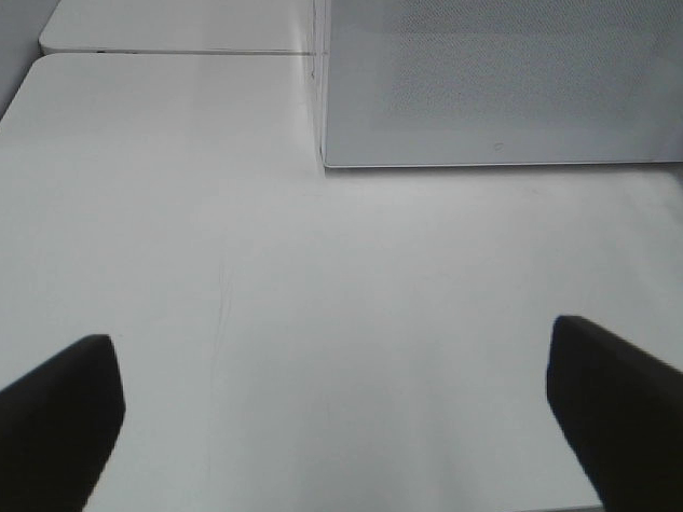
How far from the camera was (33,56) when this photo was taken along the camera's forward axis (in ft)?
2.147

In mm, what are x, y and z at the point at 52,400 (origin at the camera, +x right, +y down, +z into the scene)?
(-51, 25, 95)

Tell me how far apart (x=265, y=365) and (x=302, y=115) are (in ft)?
1.016

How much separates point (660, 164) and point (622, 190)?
7.1 cm

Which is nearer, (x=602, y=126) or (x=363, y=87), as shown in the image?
(x=363, y=87)

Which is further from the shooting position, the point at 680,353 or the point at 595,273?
the point at 595,273

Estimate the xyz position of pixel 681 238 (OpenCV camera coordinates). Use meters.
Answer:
(0.317, -0.016, 0.504)

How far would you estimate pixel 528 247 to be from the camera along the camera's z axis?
1.598 ft

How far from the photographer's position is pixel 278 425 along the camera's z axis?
0.373 m

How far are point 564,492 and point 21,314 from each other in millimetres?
412

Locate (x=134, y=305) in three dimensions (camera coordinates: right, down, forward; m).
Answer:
(-0.165, 0.039, 0.428)

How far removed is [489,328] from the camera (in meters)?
0.431

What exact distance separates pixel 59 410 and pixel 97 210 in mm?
435

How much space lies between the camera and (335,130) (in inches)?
19.11

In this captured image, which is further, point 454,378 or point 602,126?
point 602,126

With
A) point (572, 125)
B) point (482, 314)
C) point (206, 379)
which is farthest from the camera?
point (572, 125)

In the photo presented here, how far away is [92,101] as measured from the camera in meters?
0.593

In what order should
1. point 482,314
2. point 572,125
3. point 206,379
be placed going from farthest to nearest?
point 572,125 → point 482,314 → point 206,379

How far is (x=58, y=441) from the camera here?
97 mm

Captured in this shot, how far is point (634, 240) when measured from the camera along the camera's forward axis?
499 millimetres

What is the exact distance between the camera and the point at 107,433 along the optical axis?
0.376 ft

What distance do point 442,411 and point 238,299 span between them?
18.0 centimetres

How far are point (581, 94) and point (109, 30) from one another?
58.0cm
